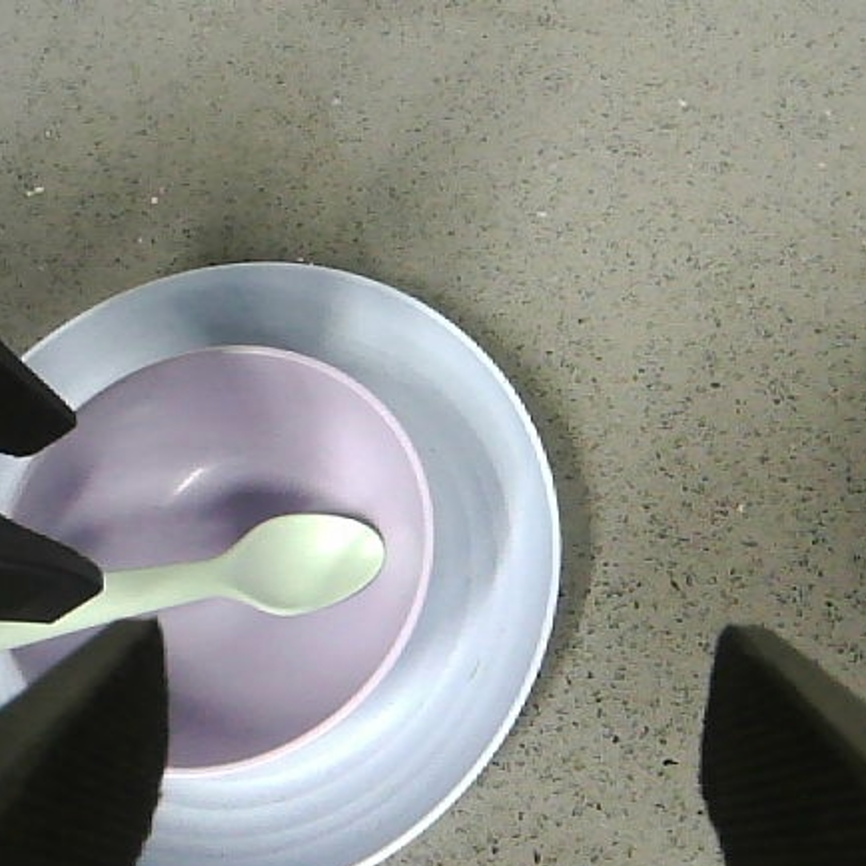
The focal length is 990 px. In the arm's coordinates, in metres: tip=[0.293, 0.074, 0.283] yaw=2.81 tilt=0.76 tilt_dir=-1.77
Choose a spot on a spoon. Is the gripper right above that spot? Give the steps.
Spoon: at (296, 563)
Going straight down, the gripper lands at: (513, 780)
Error right in the image: about -0.071 m
Error up in the image: about 0.069 m
Image right, in the arm's axes = (cos(yaw), sin(yaw)) = (cos(2.81), sin(2.81)) = (-0.946, 0.326)
Image up, in the arm's axes = (-sin(yaw), cos(yaw)) = (-0.326, -0.946)
Move = error right * image right + error up * image up = -0.071 * (-0.946, 0.326) + 0.069 * (-0.326, -0.946) = (0.045, -0.088) m
New position = tip + move = (0.293, 0.074) + (0.045, -0.088) = (0.338, -0.014) m
Length of the move = sqrt(0.045^2 + (-0.088)^2) = 0.099 m
Lined up (within 0.02 m)? 0.099 >= 0.02, so no
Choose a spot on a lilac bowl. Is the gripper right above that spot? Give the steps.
Lilac bowl: at (208, 443)
Going straight down, the gripper lands at: (513, 780)
Error right in the image: about -0.105 m
Error up in the image: about 0.112 m
Image right, in the arm's axes = (cos(yaw), sin(yaw)) = (cos(2.81), sin(2.81)) = (-0.946, 0.326)
Image up, in the arm's axes = (-sin(yaw), cos(yaw)) = (-0.326, -0.946)
Move = error right * image right + error up * image up = -0.105 * (-0.946, 0.326) + 0.112 * (-0.326, -0.946) = (0.063, -0.140) m
New position = tip + move = (0.293, 0.074) + (0.063, -0.140) = (0.356, -0.066) m
Length of the move = sqrt(0.063^2 + (-0.140)^2) = 0.154 m
Lined up (within 0.02 m)? 0.154 >= 0.02, so no
